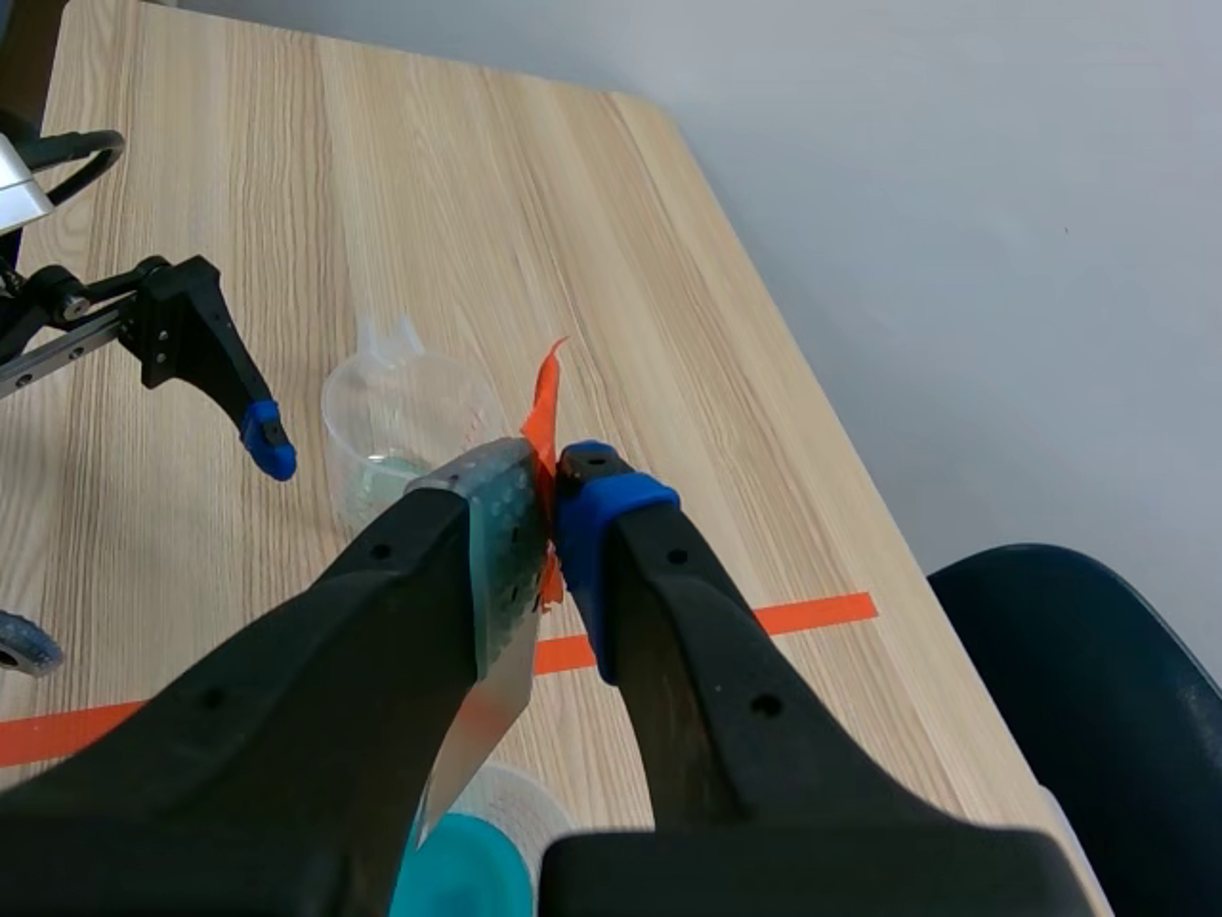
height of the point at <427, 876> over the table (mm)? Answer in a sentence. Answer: Relative to the table, the height of the point at <427, 876> is 17 mm.
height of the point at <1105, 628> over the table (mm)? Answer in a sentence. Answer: Relative to the table, the height of the point at <1105, 628> is 57 mm.
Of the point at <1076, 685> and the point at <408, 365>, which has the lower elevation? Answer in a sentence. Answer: Of the point at <1076, 685> and the point at <408, 365>, the point at <1076, 685> is lower.
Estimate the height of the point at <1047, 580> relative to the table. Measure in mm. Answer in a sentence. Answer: Relative to the table, the height of the point at <1047, 580> is 47 mm.
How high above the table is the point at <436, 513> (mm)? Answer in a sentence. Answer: Relative to the table, the height of the point at <436, 513> is 323 mm.
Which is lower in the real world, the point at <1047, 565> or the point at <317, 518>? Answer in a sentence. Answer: Of the point at <1047, 565> and the point at <317, 518>, the point at <317, 518> is lower.
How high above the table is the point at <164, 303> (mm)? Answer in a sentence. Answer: Measured up from the table, the point at <164, 303> is at 176 mm.
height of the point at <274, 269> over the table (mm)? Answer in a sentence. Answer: Relative to the table, the height of the point at <274, 269> is 0 mm.
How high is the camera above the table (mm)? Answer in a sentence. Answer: The camera is 409 mm above the table.
